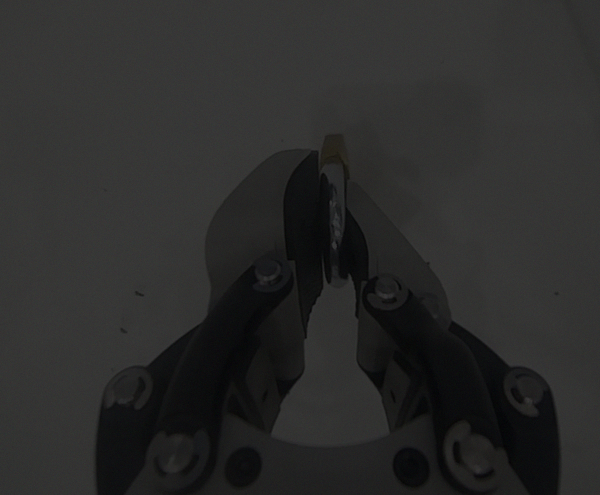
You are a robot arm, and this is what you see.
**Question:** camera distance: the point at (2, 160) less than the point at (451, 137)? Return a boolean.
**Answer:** False

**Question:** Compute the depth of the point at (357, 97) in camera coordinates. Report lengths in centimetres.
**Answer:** 16.4

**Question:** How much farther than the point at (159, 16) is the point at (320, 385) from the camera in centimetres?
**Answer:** 4.1

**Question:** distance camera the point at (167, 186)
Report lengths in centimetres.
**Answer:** 19.6

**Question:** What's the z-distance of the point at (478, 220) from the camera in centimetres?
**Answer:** 17.0

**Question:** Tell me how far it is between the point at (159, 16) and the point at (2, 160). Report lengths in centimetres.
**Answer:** 11.7

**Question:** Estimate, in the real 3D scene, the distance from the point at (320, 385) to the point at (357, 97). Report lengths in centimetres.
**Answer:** 14.4

